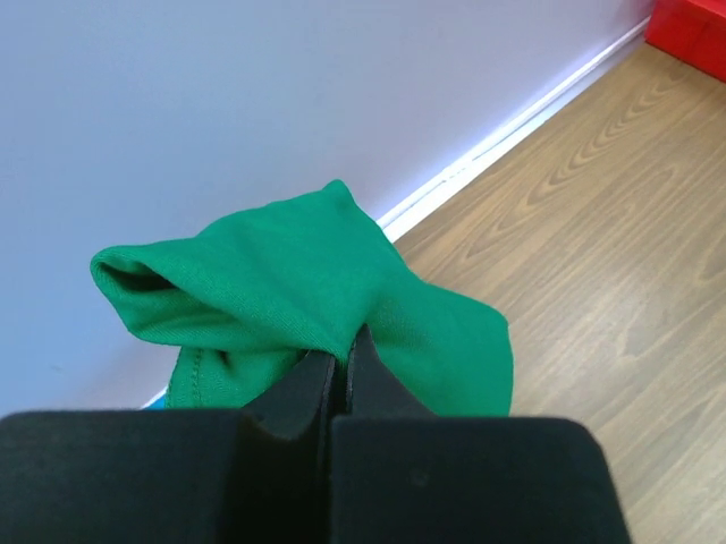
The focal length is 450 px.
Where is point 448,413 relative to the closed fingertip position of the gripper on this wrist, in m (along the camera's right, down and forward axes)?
(0.038, 0.033, 0.018)

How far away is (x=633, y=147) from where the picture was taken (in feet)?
1.600

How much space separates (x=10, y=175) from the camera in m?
0.227

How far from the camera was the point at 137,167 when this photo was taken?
0.884ft

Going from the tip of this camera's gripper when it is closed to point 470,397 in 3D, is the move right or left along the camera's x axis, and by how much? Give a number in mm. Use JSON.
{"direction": "right", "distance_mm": 49}

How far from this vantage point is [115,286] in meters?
0.118

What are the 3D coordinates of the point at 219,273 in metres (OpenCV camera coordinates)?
(-0.038, -0.001, 0.116)

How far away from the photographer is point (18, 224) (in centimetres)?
24.8

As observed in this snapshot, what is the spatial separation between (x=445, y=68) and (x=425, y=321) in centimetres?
29.9

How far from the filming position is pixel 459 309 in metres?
0.191

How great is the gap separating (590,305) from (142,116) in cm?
40.7

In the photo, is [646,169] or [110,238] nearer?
[110,238]

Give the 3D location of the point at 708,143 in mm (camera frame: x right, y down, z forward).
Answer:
(371, -145, 475)

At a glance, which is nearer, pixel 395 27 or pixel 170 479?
pixel 170 479

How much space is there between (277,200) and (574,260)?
0.986 ft

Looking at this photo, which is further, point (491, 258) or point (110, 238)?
point (491, 258)

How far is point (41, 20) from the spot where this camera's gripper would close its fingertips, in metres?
0.191

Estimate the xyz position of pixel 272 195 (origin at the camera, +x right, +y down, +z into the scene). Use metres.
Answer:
(-0.077, -0.067, 0.366)

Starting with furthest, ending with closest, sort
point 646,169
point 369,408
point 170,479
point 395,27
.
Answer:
point 646,169, point 395,27, point 369,408, point 170,479

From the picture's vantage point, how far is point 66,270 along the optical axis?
0.290m

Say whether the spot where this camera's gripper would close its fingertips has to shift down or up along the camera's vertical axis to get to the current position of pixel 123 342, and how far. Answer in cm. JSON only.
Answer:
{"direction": "down", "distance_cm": 3.8}

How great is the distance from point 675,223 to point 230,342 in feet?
1.585

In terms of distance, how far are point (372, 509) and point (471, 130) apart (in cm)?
50.8

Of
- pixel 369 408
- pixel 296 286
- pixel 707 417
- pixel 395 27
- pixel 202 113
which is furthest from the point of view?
pixel 707 417

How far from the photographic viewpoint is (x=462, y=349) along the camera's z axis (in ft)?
0.593

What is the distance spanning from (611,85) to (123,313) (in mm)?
590

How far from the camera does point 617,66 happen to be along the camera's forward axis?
53.2cm
